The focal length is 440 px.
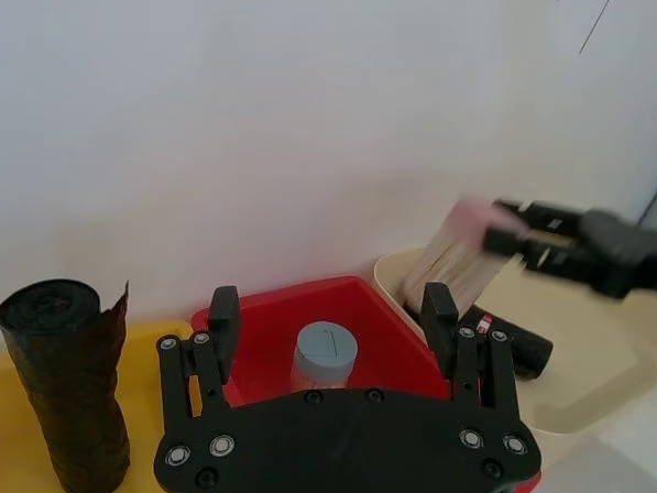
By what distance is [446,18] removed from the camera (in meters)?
0.349

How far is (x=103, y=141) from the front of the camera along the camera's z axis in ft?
0.895

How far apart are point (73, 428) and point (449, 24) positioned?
1.293ft

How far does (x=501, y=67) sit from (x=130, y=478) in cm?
46.8

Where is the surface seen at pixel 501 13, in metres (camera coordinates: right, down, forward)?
(0.150, -0.203, 0.374)

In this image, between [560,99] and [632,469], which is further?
[560,99]

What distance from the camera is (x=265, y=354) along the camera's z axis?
0.425 m

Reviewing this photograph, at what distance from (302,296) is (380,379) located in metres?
0.109

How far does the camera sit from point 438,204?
476mm

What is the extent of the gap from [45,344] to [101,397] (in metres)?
0.056

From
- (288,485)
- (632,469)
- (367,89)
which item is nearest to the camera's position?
(288,485)

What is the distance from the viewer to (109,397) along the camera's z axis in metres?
0.257

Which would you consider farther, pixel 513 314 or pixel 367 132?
pixel 513 314

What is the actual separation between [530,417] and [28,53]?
480 mm

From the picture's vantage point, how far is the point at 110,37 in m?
0.244

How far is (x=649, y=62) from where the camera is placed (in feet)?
1.733

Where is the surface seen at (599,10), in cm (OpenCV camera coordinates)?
(27.3, -23.8, 43.3)

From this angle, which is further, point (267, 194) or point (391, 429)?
point (267, 194)

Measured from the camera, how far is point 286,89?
31.5cm

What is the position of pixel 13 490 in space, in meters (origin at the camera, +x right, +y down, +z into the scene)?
(-0.216, 0.167, 0.295)

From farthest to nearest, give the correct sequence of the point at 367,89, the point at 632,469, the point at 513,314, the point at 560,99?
the point at 513,314
the point at 560,99
the point at 632,469
the point at 367,89

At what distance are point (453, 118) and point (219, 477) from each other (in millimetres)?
395

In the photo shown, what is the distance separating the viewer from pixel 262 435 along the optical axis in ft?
0.331
